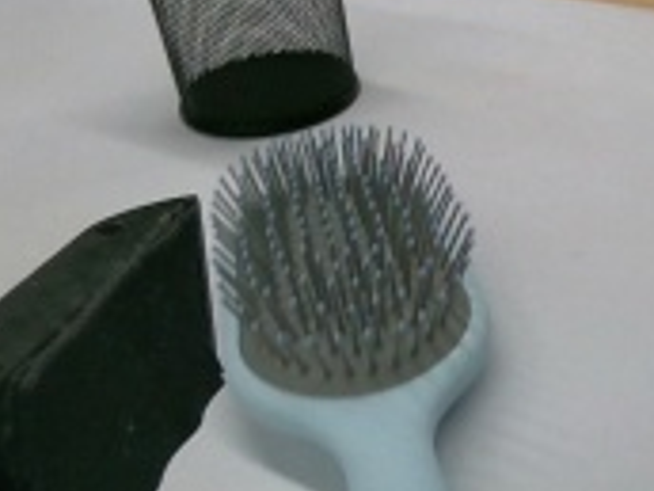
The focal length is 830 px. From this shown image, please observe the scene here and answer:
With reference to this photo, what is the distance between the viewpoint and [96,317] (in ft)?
0.255

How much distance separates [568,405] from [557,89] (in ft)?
0.636

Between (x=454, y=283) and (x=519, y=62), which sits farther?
(x=519, y=62)

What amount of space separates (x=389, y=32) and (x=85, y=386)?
1.312 ft

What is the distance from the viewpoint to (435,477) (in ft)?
0.594

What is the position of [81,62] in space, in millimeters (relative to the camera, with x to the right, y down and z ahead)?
(-129, -100, 474)

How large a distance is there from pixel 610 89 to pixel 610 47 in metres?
0.051

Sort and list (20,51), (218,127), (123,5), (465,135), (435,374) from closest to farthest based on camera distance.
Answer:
(435,374) < (465,135) < (218,127) < (20,51) < (123,5)

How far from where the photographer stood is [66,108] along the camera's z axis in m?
0.423

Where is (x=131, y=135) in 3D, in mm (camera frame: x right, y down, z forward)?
(-84, -50, 388)

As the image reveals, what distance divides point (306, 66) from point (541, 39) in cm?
13.5

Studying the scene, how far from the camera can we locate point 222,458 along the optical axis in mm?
220

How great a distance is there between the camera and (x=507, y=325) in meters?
0.240

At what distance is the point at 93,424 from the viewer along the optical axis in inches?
3.03

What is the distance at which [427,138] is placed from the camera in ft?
1.121

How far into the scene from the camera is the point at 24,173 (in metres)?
0.369

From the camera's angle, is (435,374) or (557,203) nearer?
(435,374)

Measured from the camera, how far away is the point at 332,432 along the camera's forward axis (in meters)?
0.196

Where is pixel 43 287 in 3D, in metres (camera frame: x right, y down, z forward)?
(-0.025, 0.004, 0.082)

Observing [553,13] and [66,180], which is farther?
[553,13]

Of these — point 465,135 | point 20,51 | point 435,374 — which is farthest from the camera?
point 20,51

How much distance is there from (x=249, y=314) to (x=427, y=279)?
1.80 inches

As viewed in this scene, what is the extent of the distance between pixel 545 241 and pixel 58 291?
213 mm
